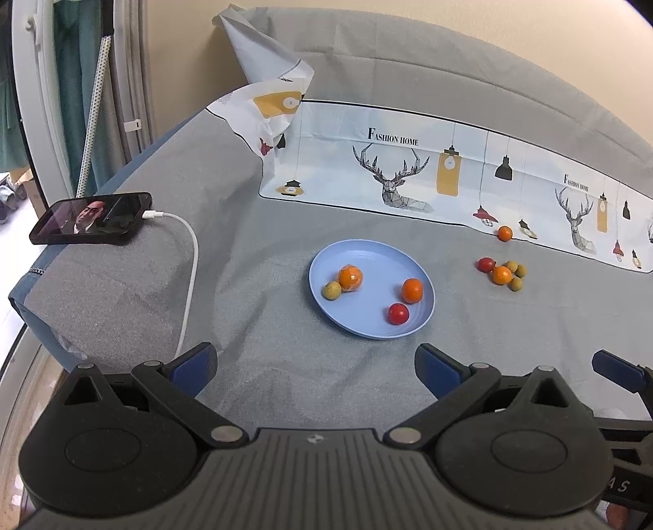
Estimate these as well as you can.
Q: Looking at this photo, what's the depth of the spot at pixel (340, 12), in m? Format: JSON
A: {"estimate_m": 0.52}
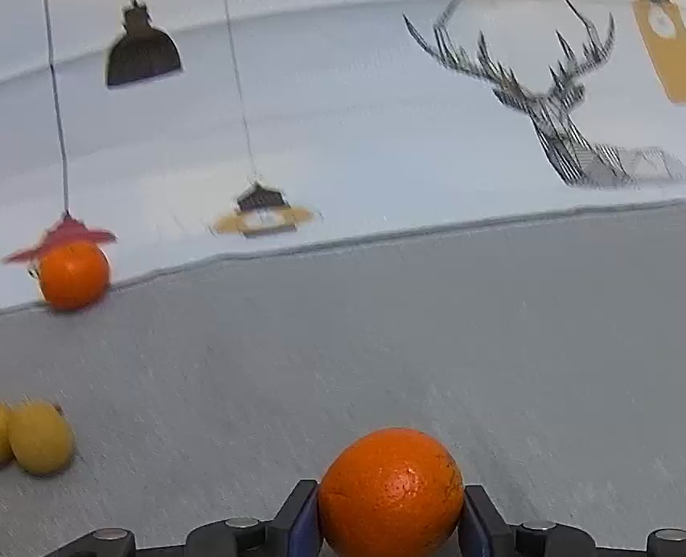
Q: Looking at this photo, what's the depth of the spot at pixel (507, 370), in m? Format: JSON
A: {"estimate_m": 0.22}
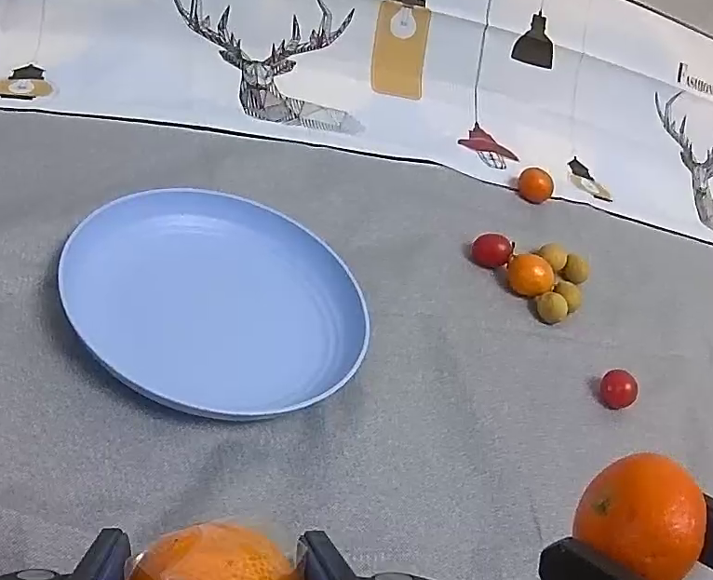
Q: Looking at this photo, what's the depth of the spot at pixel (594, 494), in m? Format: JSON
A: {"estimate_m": 0.17}
